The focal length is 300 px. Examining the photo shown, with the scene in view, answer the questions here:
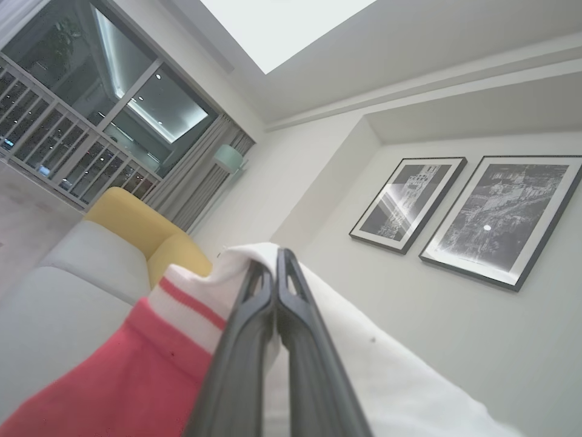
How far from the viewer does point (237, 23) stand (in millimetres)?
2645

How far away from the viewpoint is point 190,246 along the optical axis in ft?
7.356

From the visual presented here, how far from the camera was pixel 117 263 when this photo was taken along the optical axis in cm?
173.4

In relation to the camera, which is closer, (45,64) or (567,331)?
(567,331)

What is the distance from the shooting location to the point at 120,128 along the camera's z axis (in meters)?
3.349

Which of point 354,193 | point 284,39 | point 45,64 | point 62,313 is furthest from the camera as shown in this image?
point 45,64

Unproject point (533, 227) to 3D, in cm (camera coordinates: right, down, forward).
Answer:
(91.0, 3.6, 114.3)

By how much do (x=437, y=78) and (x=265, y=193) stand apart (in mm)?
1432

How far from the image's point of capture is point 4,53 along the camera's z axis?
2724 mm

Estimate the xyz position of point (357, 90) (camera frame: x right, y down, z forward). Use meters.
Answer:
(0.506, -0.976, 2.325)

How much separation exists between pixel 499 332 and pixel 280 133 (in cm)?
283.7

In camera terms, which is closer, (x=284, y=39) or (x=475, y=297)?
(x=475, y=297)

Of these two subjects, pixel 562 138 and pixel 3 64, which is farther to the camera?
pixel 3 64

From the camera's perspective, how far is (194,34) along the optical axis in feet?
10.459

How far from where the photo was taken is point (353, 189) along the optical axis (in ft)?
7.133

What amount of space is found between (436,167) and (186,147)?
297.5 cm

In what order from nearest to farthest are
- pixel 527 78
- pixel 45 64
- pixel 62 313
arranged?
pixel 62 313 < pixel 527 78 < pixel 45 64

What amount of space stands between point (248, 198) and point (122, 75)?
2226 millimetres

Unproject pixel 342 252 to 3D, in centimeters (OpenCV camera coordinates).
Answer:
(31.2, 20.9, 181.6)

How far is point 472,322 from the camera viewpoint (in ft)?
3.604

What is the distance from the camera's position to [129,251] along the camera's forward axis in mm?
2164

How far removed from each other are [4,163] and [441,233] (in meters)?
3.927

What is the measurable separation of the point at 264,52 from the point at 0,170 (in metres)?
2.869
